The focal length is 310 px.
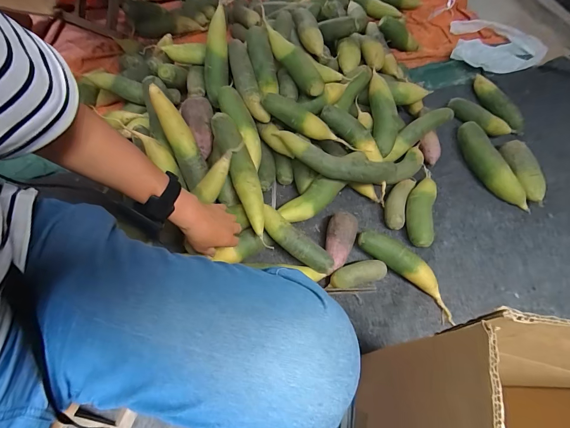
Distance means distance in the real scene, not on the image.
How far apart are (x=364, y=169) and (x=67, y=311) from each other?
1.869 feet

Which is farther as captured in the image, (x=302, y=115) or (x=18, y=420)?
(x=302, y=115)

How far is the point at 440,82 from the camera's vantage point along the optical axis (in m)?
1.043

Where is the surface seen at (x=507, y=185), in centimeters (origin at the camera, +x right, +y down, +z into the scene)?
(55.8, -7.2, 78.4)

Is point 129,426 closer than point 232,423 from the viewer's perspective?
No

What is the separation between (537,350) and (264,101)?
0.670 m

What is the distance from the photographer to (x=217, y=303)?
0.209m

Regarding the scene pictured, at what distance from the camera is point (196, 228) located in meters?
0.468

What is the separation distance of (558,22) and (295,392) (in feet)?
5.720

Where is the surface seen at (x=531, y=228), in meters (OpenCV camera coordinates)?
(0.612, 0.036, 0.775)

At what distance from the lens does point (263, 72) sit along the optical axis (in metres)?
0.783

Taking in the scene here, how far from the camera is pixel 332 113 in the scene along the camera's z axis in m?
0.786

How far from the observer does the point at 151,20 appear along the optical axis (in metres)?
1.132

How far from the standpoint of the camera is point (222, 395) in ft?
0.618

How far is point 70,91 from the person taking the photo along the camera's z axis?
272 mm

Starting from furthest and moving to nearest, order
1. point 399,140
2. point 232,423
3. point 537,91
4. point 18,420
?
point 537,91, point 399,140, point 18,420, point 232,423

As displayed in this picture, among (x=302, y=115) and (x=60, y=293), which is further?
(x=302, y=115)

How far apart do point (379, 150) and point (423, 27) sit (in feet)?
2.485

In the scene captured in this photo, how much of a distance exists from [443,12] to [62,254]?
1566 mm

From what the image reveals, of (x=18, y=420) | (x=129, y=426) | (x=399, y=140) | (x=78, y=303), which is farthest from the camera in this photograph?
(x=399, y=140)

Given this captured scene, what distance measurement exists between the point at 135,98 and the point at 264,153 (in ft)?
1.193

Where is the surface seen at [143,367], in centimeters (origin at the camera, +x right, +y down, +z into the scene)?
(-9.6, 10.5, 21.4)

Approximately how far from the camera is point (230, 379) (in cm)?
18.6
